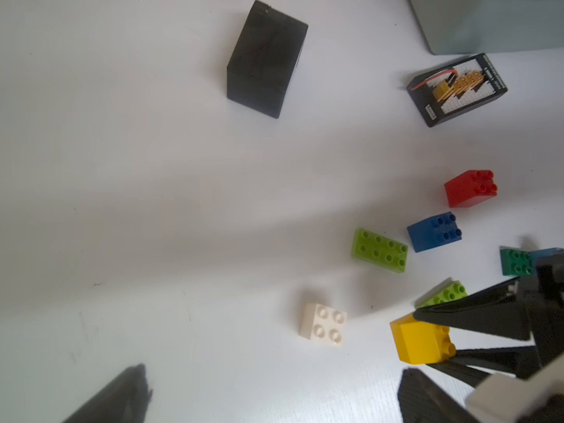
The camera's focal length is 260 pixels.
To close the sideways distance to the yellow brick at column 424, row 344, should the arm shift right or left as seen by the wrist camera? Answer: right
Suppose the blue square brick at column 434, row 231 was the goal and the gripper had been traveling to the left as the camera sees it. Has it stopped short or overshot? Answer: overshot
